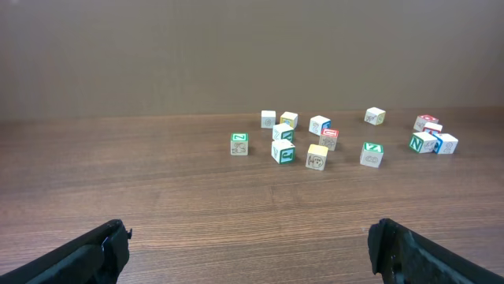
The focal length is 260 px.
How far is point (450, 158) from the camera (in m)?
0.47
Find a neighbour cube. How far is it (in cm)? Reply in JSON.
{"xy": [372, 153], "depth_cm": 42.8}
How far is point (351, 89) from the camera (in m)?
0.64
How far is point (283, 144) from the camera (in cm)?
43.9
